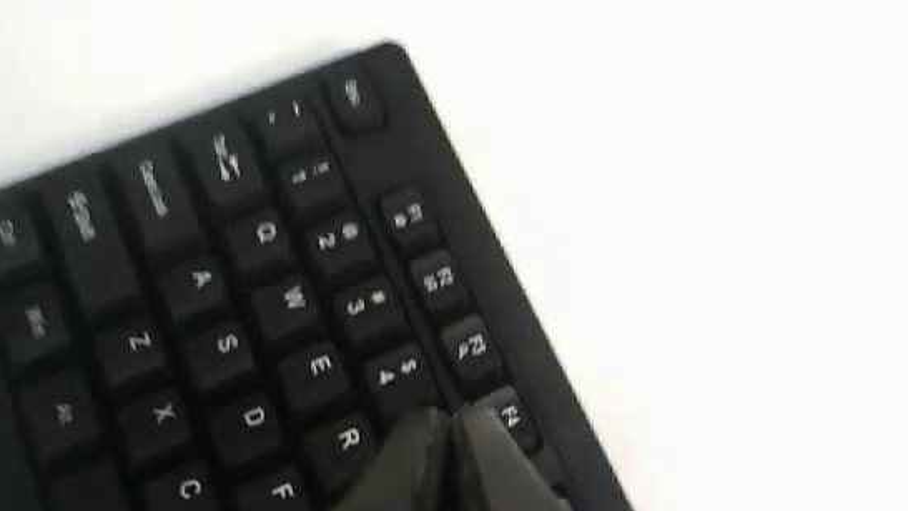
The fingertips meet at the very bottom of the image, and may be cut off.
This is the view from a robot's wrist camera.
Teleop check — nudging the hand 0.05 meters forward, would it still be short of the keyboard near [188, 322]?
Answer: Yep.
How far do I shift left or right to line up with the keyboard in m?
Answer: left: 0.062
